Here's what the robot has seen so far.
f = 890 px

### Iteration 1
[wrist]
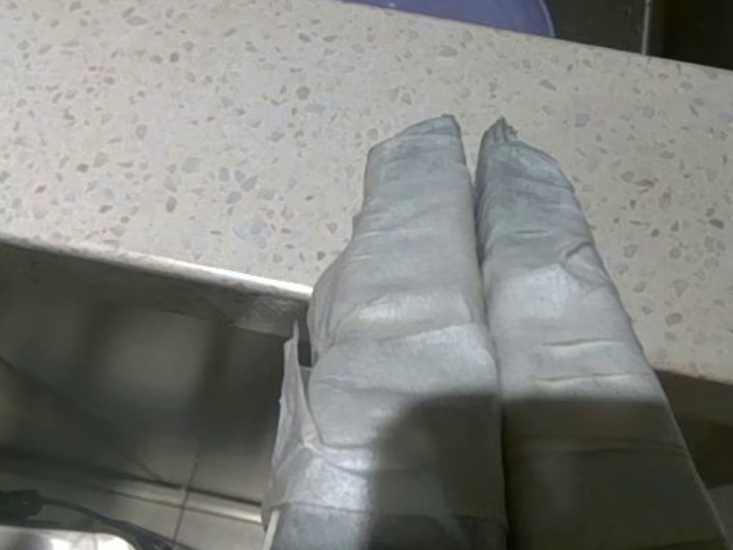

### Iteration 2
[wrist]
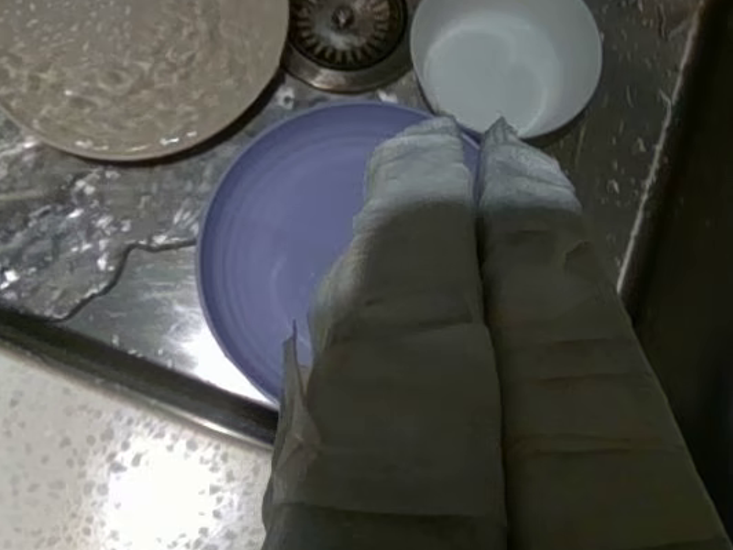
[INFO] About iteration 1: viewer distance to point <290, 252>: 239mm
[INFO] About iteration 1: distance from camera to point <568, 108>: 257mm
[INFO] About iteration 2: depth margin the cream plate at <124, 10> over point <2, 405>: 239mm
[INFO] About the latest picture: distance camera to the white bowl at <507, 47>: 581mm
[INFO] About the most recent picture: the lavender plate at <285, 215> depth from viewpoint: 530mm
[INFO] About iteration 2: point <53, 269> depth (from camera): 525mm
